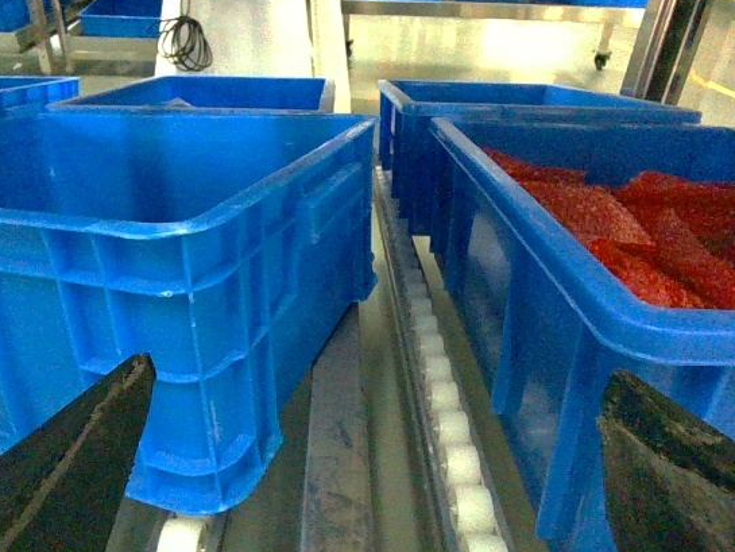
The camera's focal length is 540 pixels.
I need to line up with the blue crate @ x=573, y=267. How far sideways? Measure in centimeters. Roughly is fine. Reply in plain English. Laterally, the blue crate @ x=573, y=267 lies away from the gripper tips by 10 cm right.
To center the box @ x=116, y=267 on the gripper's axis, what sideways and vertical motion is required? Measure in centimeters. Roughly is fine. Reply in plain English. To center the box @ x=116, y=267 on the tool axis, the gripper moves 10 cm left and 6 cm down.
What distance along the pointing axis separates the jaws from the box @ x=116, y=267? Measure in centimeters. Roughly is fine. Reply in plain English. The forward distance from the fingertips along the gripper's axis to the box @ x=116, y=267 is 12 cm.
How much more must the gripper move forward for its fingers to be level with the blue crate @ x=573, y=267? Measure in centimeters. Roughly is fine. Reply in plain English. Along the tool axis, the blue crate @ x=573, y=267 sits beyond the tool tip by 12 cm.
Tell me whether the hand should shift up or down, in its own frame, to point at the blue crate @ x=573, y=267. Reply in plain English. For pointing at the blue crate @ x=573, y=267, the required vertical shift in the gripper frame is down.
